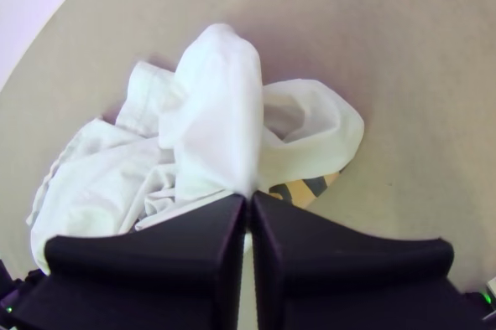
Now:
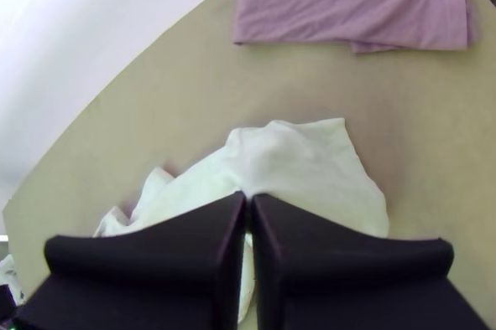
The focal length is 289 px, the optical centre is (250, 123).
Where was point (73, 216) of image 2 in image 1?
[30, 144]
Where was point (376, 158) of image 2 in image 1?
[346, 54]
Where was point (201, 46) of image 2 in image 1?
out of view
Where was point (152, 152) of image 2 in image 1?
[105, 60]
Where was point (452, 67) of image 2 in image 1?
out of view
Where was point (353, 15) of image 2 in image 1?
out of view
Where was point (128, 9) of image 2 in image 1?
out of view
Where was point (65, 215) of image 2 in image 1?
[23, 144]
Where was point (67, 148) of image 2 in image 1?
[24, 73]
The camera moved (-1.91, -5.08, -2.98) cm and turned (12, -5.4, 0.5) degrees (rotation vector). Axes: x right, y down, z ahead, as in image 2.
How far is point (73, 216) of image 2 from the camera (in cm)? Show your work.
Same point in image 1: (30, 144)
Lens distortion: too large to triangulate
Estimated depth ≈ 46.3 cm
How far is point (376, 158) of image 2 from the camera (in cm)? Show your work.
Same point in image 1: (346, 54)
Lens distortion: too large to triangulate
Estimated depth ≈ 29.3 cm
